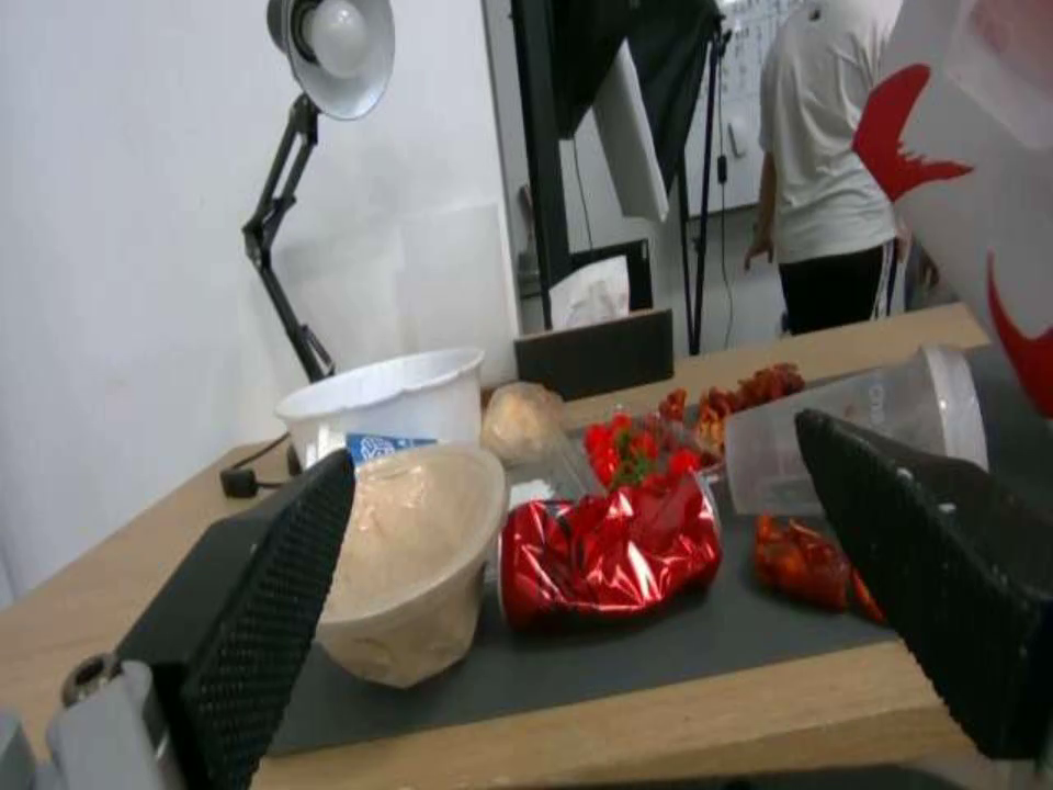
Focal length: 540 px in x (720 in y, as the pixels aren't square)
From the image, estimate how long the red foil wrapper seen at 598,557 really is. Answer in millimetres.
about 127 millimeters
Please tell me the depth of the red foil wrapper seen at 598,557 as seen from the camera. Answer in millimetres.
about 324 millimeters
